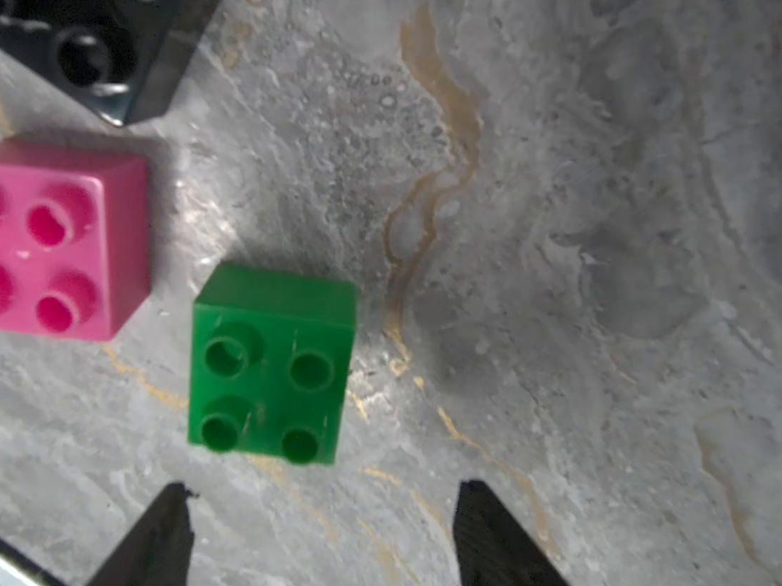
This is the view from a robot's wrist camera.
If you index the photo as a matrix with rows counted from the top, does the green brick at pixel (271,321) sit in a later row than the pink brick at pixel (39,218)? yes
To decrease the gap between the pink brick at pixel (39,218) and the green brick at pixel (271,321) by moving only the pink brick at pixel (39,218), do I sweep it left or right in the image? right
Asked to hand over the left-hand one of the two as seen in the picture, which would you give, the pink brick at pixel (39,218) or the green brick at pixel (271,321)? the pink brick
